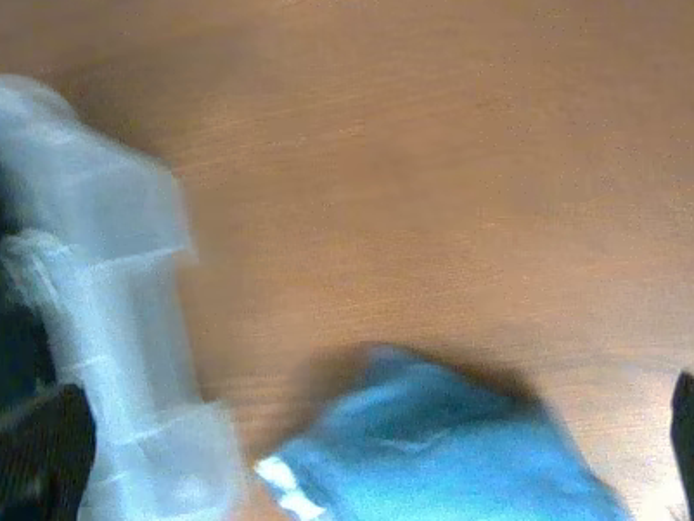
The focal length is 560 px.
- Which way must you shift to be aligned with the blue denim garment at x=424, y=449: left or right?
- right
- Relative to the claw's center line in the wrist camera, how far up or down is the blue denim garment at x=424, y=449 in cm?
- down 21 centimetres
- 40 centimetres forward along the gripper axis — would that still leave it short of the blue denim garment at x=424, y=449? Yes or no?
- no
